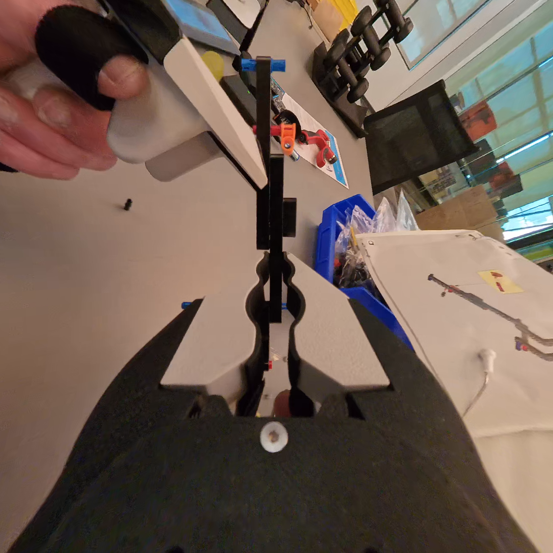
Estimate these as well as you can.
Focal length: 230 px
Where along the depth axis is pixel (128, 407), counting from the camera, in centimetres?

5.8

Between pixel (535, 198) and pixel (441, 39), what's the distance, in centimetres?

329.7

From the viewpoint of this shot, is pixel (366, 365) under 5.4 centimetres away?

No.

